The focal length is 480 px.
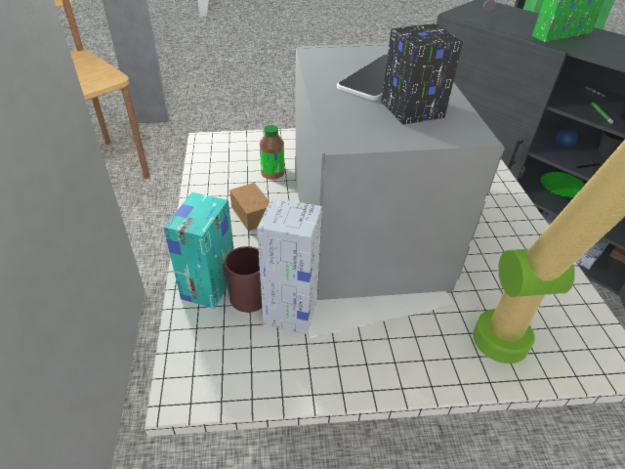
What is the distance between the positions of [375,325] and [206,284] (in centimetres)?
28.3

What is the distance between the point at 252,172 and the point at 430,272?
0.49 m

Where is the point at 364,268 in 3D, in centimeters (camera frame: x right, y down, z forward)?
(8.4, 5.5, 78.1)

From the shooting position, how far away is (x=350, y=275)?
788 millimetres

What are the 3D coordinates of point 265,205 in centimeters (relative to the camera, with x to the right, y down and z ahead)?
(-9.3, -5.6, 93.5)

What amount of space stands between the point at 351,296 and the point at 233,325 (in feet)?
0.67

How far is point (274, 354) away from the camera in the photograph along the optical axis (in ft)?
2.44

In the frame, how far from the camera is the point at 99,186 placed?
1.21 metres

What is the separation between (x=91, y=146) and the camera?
116.5 centimetres

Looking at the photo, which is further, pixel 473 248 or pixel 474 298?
pixel 473 248

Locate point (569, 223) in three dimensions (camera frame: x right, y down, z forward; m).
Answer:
(0.286, -0.012, 0.549)

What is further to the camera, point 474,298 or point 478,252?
point 478,252

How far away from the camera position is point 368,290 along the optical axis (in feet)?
2.69

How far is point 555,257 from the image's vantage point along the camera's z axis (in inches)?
23.29

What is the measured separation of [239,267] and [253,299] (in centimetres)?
6.6

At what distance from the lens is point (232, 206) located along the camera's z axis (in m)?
0.99

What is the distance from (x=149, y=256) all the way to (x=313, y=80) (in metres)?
1.18

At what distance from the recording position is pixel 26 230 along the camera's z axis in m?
0.82

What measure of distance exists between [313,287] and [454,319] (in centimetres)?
24.7

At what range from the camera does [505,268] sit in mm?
674
